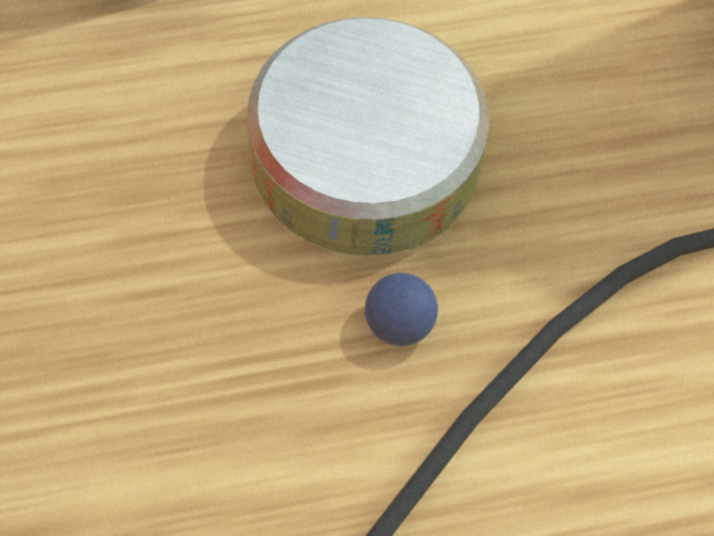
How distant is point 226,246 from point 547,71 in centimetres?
14.5

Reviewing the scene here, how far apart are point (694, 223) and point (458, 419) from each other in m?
0.120

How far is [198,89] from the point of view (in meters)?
0.464

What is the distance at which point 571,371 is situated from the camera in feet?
1.364

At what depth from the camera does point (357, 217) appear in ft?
1.329

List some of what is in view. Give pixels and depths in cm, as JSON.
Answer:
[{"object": "ball", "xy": [401, 309], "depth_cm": 39.8}]

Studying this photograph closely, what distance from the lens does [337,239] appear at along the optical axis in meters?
0.421

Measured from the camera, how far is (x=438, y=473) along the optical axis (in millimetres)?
393

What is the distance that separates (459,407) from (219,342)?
8.5 centimetres

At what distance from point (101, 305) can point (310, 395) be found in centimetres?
8.0

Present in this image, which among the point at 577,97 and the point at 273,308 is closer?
the point at 273,308

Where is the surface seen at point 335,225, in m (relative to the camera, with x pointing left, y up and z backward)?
(0.007, 0.014, -0.412)

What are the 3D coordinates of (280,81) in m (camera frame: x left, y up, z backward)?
(0.027, 0.065, -0.425)

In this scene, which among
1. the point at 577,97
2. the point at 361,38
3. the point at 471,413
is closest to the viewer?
the point at 471,413

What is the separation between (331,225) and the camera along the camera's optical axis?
413mm

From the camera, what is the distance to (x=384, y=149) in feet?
1.355

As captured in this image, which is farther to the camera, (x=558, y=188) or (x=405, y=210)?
(x=558, y=188)

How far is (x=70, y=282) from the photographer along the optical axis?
0.426 m
